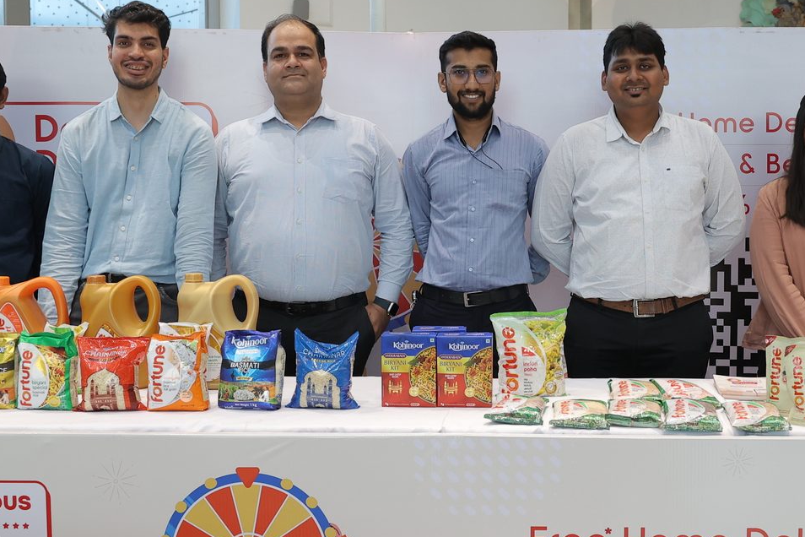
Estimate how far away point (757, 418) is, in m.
2.242
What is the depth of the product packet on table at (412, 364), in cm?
244.3
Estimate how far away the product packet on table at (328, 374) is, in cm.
242.8
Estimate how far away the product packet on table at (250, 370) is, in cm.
239.6
